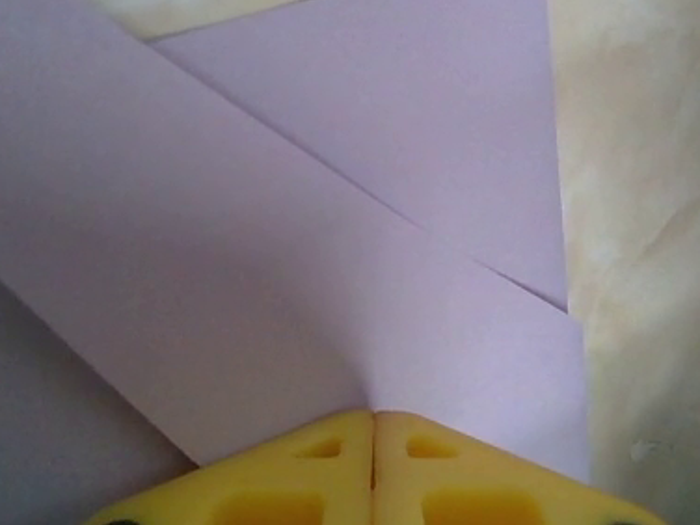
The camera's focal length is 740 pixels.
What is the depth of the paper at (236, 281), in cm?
7.6
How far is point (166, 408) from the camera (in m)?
0.074
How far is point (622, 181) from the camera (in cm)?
12.3
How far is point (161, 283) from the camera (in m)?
0.071
